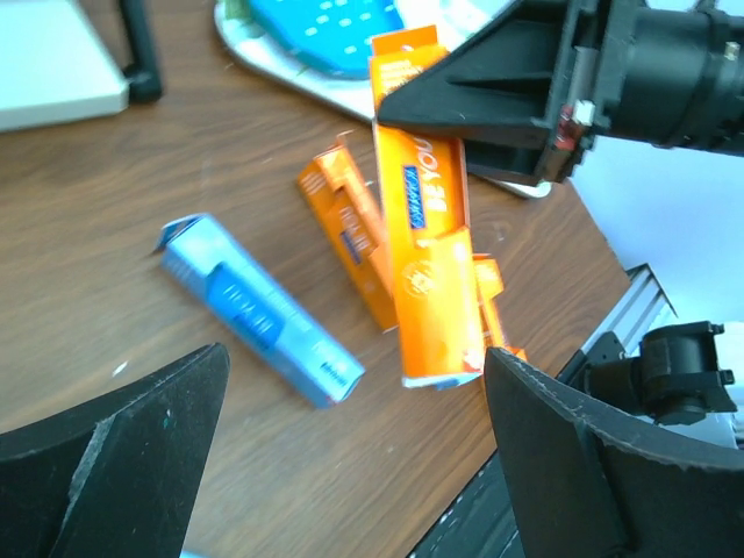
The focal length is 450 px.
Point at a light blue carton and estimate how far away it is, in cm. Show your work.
Location: (202, 256)
Edges: (168, 223), (344, 397)
Apparent size = √((344 − 168)² + (397 − 223)²) = 247 px
Real size ≈ 16.8 cm
Depth = focal length × real size / apparent size = 450 × 16.8 / 247 = 30.6 cm
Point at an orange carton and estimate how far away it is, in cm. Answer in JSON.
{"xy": [420, 169], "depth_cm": 21.2}
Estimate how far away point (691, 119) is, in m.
0.197
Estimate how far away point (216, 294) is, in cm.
31.6
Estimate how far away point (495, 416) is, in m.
0.135
